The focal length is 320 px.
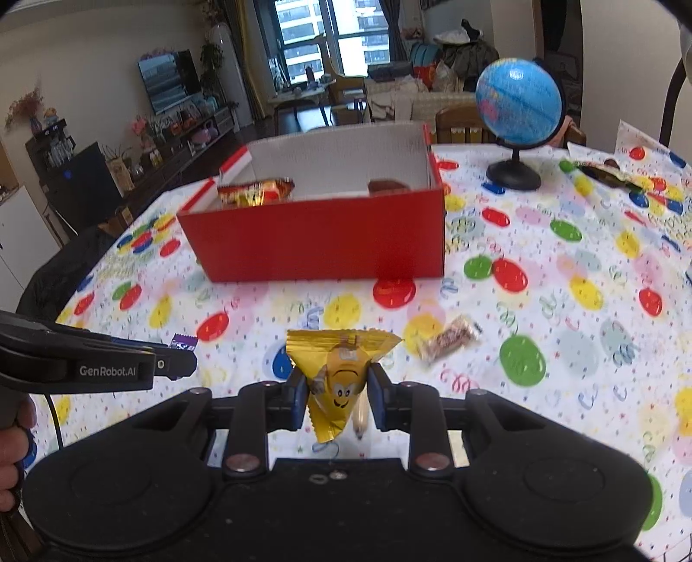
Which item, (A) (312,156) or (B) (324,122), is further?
(B) (324,122)

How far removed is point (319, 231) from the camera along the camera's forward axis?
0.973 ft

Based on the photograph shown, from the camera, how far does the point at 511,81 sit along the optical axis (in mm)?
314

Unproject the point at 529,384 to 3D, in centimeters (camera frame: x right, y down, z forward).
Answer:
(15.2, 7.2, 22.0)

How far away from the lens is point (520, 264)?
0.315 m

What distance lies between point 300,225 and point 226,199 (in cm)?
13.4

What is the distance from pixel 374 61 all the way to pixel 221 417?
504.2cm

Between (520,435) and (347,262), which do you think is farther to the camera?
(347,262)

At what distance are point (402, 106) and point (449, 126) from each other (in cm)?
107.7

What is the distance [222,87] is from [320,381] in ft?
15.982

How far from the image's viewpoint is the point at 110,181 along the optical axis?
190.8 cm

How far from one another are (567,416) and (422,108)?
1917mm

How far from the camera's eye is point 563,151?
50.6 cm

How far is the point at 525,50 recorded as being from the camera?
4.315ft

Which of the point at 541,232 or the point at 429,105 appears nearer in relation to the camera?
the point at 541,232

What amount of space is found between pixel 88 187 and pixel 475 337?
254.8cm

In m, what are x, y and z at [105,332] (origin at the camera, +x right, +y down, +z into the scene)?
(-0.324, 0.052, 0.358)

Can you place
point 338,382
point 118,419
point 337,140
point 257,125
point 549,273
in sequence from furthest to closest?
point 257,125 > point 337,140 > point 549,273 > point 118,419 > point 338,382

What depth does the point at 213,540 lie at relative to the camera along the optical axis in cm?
3.6

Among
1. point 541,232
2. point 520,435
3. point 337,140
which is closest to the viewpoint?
point 520,435

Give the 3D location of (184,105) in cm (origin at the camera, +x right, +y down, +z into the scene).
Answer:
(-190.2, -232.5, 313.0)

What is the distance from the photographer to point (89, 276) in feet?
1.593

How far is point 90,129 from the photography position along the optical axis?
190.2cm
